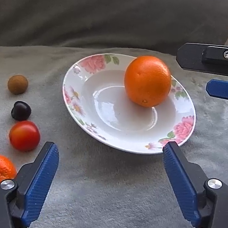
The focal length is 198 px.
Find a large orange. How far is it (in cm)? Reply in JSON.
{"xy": [148, 81], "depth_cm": 24.2}
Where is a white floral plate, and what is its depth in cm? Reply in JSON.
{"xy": [112, 137], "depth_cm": 21.0}
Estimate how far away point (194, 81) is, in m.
0.37
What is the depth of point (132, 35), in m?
0.40
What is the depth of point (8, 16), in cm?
30.5
